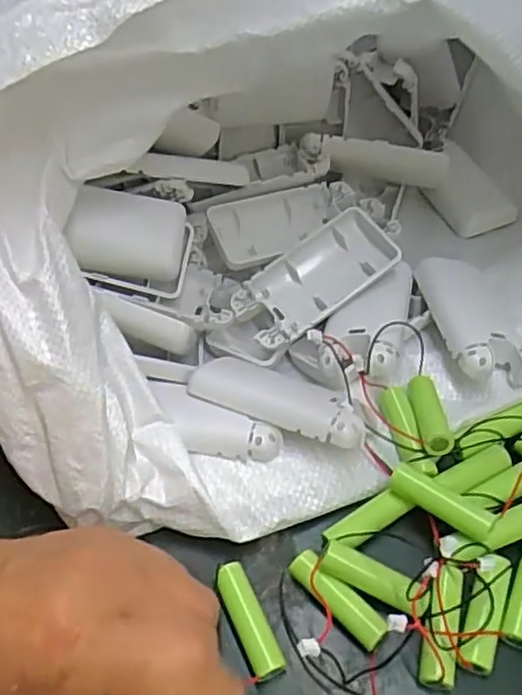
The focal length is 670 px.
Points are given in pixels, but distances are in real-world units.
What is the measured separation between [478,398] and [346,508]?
0.305 feet

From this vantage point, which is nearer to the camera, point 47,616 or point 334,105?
point 47,616

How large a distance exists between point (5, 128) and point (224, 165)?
136mm

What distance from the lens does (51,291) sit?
0.931 feet

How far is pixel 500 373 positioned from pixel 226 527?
0.541 feet

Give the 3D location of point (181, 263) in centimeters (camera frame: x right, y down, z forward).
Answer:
(-4.5, -4.8, 38.2)

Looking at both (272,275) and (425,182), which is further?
(425,182)

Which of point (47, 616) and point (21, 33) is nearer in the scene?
point (47, 616)

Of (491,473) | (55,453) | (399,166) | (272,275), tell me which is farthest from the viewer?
(399,166)

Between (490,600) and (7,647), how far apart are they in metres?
0.191

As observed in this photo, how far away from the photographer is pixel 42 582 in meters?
0.230

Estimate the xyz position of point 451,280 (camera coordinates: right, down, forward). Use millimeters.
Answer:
(116, -41, 407)

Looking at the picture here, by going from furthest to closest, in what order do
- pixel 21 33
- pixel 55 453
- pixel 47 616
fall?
pixel 55 453 → pixel 21 33 → pixel 47 616

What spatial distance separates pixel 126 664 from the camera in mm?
211

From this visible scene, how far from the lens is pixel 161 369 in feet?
1.173

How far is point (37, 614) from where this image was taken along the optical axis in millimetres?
217

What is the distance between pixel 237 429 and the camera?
1.081 ft

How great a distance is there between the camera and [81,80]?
0.987 ft

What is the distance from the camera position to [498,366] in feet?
1.158

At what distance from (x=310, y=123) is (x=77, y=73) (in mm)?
182

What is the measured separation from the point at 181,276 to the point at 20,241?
0.109 meters

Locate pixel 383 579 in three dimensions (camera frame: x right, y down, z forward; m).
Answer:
(0.054, 0.102, 0.292)

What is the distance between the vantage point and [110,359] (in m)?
0.320
